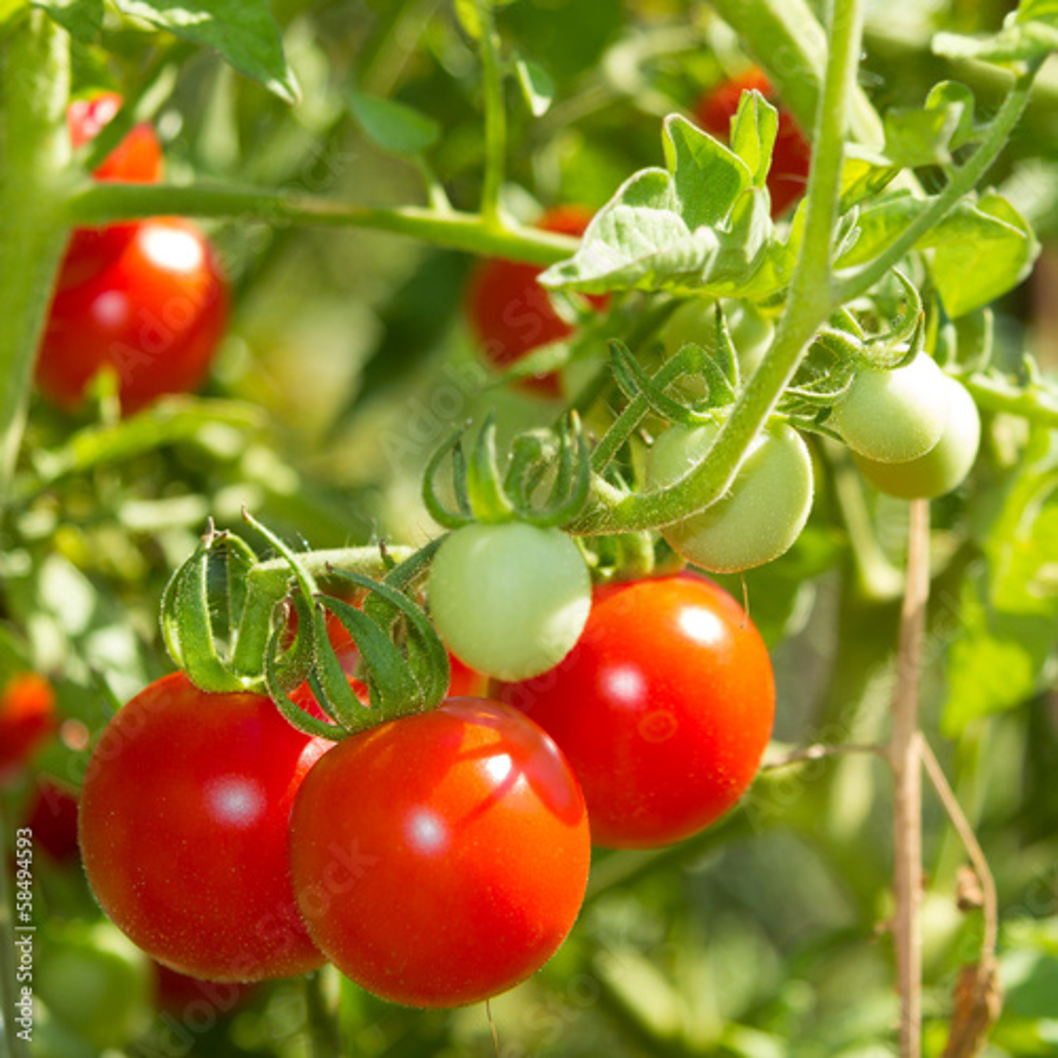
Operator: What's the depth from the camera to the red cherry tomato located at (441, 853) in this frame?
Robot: It's roughly 217 mm from the lens.
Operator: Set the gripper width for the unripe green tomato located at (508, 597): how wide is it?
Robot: My estimate is 15 mm.
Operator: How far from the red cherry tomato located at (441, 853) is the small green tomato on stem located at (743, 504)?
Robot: About 46 mm.
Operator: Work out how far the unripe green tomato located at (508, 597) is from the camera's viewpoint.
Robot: The unripe green tomato located at (508, 597) sits about 206 mm away.
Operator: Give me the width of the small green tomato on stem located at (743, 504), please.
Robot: About 16 mm.
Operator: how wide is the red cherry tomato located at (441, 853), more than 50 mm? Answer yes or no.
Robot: no
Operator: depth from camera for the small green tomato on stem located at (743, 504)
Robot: The depth is 219 mm.
